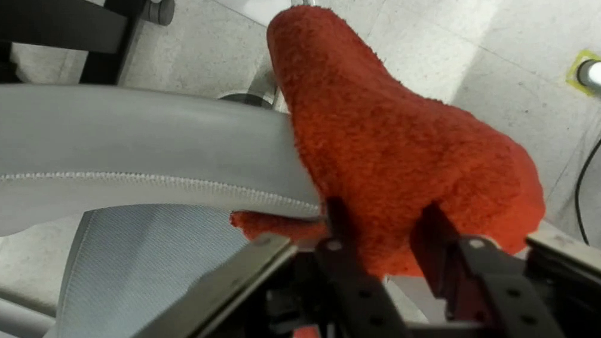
Input: From point [504, 95], how far is point [475, 16]? Measure in cm. Reply in plain English.
Output: Close to 19.6 cm.
Input: depth from camera for point [65, 20]
Measure in cm. Reply in plain English.
Output: Depth: 65.0 cm.
Input: how far away is point [114, 332] from the camera in this shot
Measure in cm. Reply in plain English.
Output: 64.9 cm.
